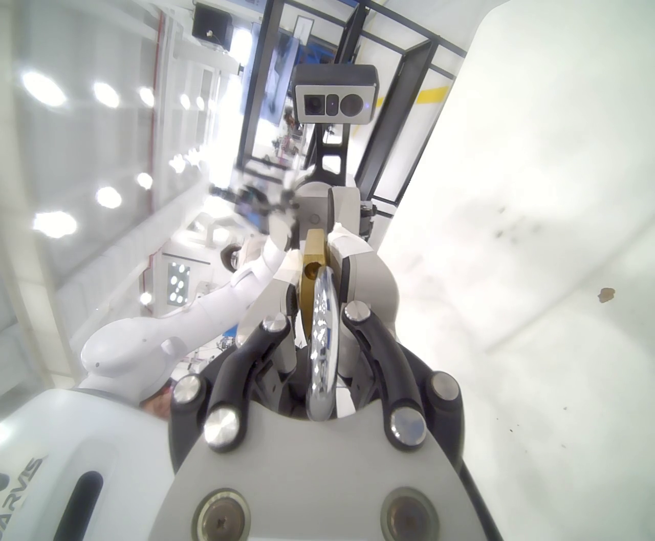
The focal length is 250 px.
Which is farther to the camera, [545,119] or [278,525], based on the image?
[545,119]

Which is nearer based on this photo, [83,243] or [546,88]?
[546,88]

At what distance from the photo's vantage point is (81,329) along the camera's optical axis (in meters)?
3.604

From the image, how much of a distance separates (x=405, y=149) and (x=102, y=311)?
16.642ft

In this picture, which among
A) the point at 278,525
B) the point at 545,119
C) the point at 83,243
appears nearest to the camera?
the point at 278,525

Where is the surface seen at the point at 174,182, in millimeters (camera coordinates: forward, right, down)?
(4976, -3116, -1632)

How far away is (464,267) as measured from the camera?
35.7cm

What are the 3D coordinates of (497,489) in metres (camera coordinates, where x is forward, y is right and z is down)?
(0.239, 0.183, 0.241)

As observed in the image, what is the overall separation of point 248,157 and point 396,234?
0.944m

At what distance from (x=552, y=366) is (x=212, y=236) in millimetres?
5762

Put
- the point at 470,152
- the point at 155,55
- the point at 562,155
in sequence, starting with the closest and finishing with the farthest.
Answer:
the point at 562,155 < the point at 470,152 < the point at 155,55

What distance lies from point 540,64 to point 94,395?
728mm

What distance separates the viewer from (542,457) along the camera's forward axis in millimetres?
210

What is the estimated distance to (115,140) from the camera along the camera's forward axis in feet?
11.440

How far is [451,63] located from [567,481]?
1.639 m

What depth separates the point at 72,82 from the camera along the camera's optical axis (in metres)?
2.610

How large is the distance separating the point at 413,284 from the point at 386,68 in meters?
2.535

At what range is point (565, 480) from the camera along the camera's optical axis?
0.612 feet

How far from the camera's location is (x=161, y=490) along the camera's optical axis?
0.240 meters

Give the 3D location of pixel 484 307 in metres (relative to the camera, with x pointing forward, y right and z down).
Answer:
(0.312, 0.206, 0.059)

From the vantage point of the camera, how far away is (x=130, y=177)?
397.0cm

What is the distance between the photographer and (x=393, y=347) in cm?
7.9

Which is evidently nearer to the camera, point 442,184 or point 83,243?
point 442,184
